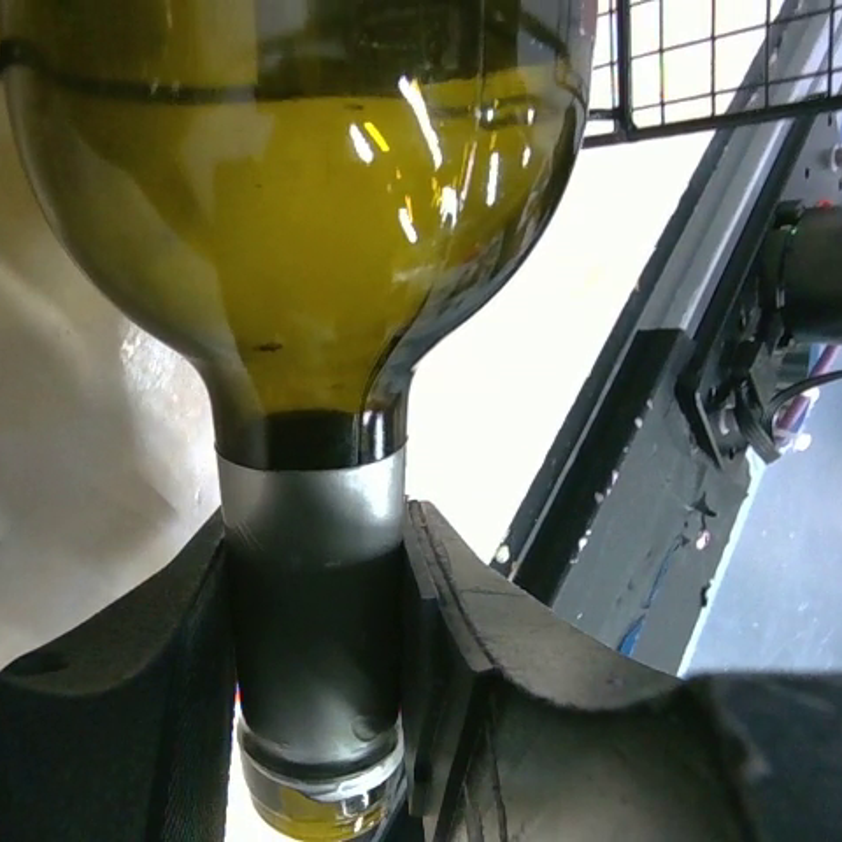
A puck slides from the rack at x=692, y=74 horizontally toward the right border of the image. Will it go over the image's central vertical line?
no
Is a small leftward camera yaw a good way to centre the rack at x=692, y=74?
no
